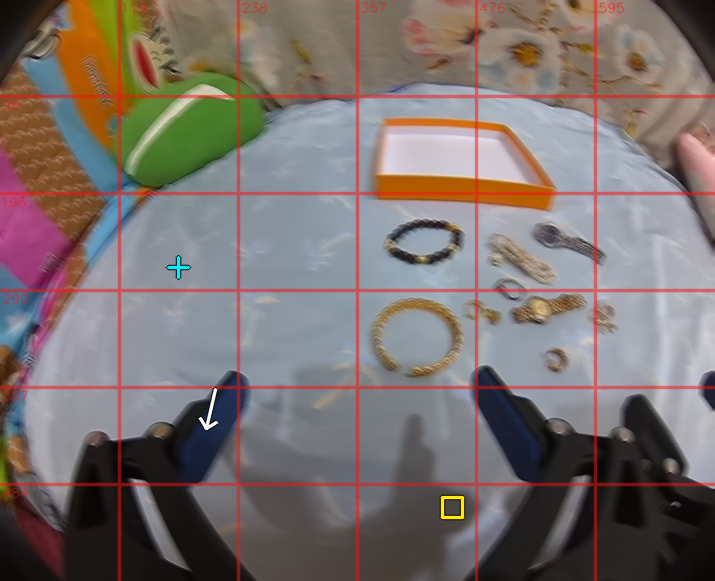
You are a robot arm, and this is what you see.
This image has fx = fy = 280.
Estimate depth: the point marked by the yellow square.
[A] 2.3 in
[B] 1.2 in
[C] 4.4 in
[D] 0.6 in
[C]
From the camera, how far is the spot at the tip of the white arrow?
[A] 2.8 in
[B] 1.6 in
[A]
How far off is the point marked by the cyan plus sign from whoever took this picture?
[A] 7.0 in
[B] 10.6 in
[B]
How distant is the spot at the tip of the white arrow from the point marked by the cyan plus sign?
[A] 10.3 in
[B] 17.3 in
[A]
